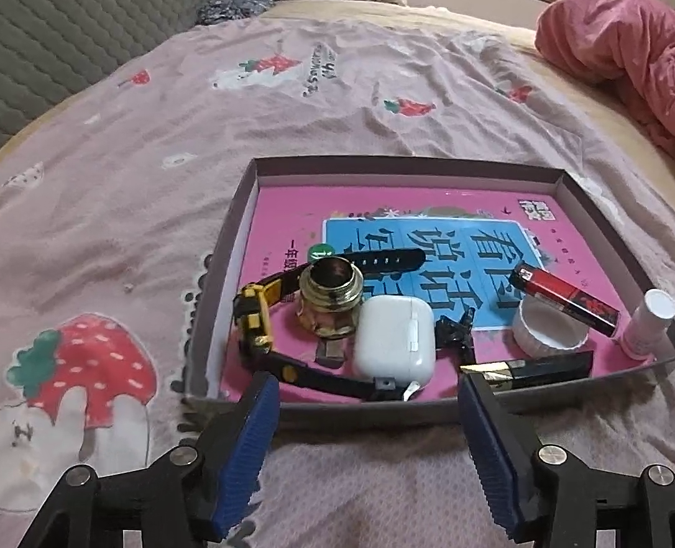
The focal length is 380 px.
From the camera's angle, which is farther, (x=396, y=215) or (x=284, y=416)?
(x=396, y=215)

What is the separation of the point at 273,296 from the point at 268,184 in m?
0.15

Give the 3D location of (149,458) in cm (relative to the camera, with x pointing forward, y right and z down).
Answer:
(16.4, -9.9, 9.3)

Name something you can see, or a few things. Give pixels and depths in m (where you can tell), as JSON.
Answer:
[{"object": "white cap", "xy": [549, 330], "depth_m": 0.209}, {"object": "red lighter", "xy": [564, 293], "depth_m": 0.210}, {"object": "brass-capped jar", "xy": [330, 291], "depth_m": 0.208}, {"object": "small white bottle", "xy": [650, 323], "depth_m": 0.177}, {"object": "pink strawberry-print bedspread", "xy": [86, 202], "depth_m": 0.312}, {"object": "grey quilted headboard", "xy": [5, 28]}]

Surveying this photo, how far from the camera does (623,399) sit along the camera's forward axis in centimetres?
18.9

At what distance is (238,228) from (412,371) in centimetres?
16.5

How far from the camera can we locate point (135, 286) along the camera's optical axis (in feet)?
0.83

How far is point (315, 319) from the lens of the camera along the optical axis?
0.719 feet

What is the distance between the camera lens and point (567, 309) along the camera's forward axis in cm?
20.5

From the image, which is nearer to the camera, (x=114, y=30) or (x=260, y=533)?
(x=260, y=533)

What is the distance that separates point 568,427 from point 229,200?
310mm

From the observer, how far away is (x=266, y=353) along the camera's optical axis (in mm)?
180

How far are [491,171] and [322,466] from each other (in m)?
0.29

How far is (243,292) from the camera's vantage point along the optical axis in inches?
7.72

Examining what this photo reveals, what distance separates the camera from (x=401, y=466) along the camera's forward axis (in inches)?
6.95

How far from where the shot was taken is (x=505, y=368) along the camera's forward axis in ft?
0.59

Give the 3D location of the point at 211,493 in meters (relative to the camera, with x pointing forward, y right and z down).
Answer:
(0.065, -0.026, 0.044)
